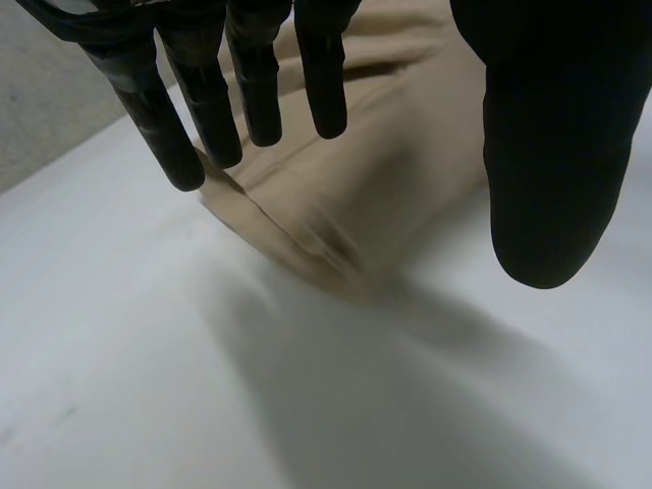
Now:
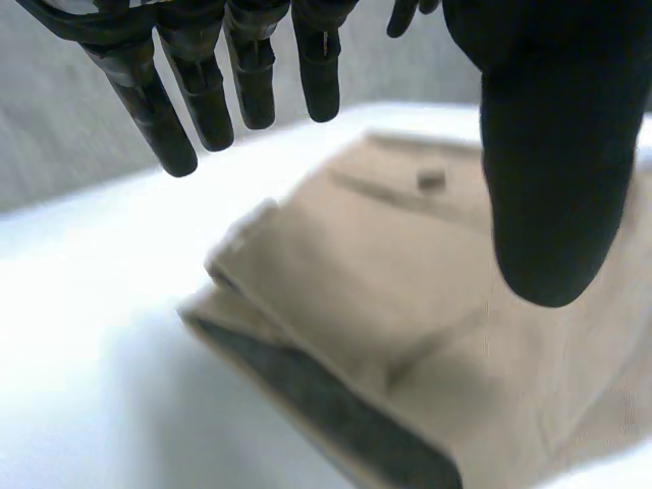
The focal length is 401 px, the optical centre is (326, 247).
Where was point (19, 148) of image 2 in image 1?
out of view
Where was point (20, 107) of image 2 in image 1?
out of view
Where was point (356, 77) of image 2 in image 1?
out of view
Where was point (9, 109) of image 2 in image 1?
out of view
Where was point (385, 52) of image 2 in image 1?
out of view
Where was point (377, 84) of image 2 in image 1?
out of view
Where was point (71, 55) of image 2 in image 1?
out of view
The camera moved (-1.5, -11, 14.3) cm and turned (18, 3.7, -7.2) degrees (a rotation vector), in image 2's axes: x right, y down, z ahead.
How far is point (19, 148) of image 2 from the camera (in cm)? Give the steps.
In image 1: out of view, so can't triangulate
Depth by eye ≈ 61.9 cm
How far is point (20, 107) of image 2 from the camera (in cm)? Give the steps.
In image 1: out of view, so can't triangulate
Depth by eye ≈ 59.6 cm
